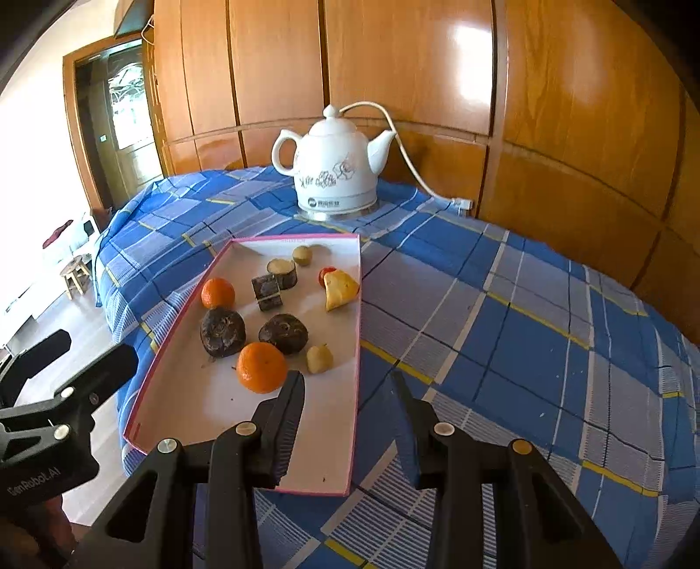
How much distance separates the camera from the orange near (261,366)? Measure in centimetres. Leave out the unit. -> 19.5
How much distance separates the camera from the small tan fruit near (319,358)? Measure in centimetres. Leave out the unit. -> 21.8
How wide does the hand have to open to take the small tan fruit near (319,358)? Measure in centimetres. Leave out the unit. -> 2.2
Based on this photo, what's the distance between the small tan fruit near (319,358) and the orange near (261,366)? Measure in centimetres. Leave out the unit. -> 4.9
